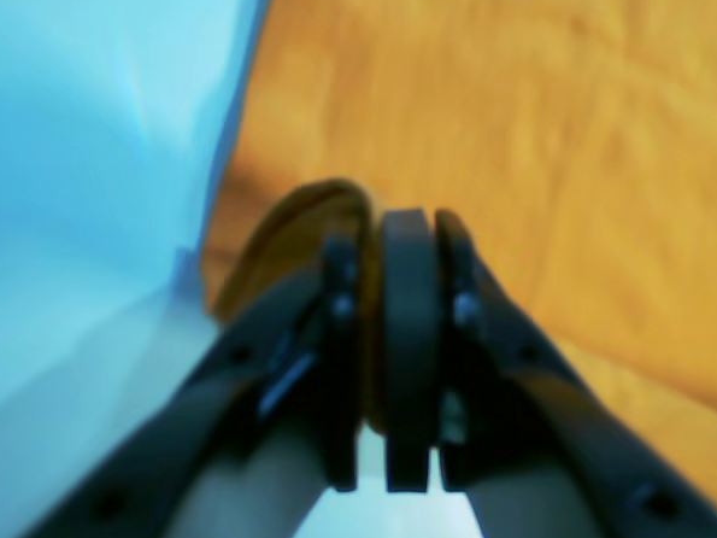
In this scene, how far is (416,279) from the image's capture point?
0.098m

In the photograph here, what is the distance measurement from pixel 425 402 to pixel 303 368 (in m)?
0.021

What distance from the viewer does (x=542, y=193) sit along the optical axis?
8.09 inches

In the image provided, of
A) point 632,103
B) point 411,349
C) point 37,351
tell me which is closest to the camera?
point 411,349

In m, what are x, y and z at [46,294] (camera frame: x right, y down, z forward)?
(-0.071, 0.006, 0.154)

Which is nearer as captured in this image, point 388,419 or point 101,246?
point 388,419

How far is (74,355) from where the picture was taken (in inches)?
6.06

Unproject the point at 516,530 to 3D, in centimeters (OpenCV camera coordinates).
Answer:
(2.0, 3.3, 8.1)

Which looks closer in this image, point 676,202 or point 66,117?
point 66,117

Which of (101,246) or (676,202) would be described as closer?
(101,246)

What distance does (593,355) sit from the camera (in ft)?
0.705

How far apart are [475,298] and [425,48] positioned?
0.397 feet

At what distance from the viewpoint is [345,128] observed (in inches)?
7.31

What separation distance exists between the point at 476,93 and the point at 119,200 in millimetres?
107

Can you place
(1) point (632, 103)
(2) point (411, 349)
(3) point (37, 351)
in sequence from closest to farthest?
(2) point (411, 349)
(3) point (37, 351)
(1) point (632, 103)

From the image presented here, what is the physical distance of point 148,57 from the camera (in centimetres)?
16.3

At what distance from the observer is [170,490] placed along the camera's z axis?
0.210ft

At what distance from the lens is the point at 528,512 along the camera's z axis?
7.6 cm

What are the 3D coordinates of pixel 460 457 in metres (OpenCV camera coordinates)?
(0.016, 0.029, 0.098)

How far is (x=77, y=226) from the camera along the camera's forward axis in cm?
15.7

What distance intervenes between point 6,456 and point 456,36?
0.534 ft

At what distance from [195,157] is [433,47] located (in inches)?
3.08

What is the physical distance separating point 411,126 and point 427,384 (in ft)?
0.374
